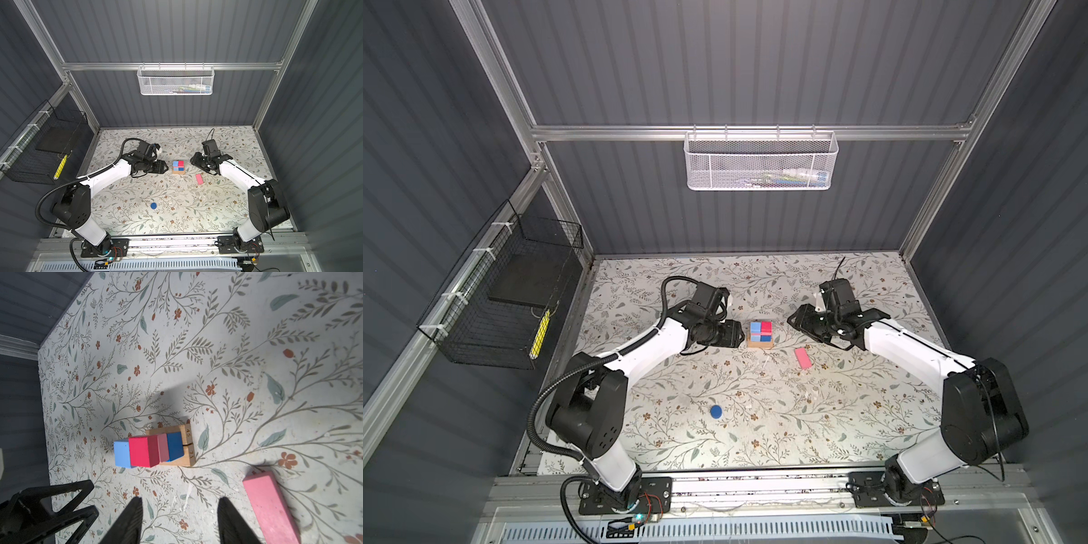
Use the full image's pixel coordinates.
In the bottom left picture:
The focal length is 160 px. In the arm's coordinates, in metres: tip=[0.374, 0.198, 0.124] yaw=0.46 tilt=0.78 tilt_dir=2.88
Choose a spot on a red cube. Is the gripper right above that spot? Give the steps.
Red cube: at (140, 451)
Going straight down, the gripper lands at: (237, 461)
Gap right in the image ≈ -0.077 m
Gap up in the image ≈ 0.014 m
Image right, in the arm's axes = (cos(yaw), sin(yaw)) = (cos(0.46), sin(0.46)) = (0.896, 0.444)
Image up, in the arm's axes = (-sin(yaw), cos(yaw)) = (-0.444, 0.896)
Move = gap right · image right + gap up · image up = -0.077 · (0.896, 0.444) + 0.014 · (-0.444, 0.896) = (-0.075, -0.022) m
Goal = tip + move = (0.374, 0.198) + (-0.075, -0.022) = (0.299, 0.176) m
Distance to move = √((-0.075)² + (-0.022)²) = 0.078 m
Lined up (within 0.02 m)? 0.078 ≥ 0.02, so no
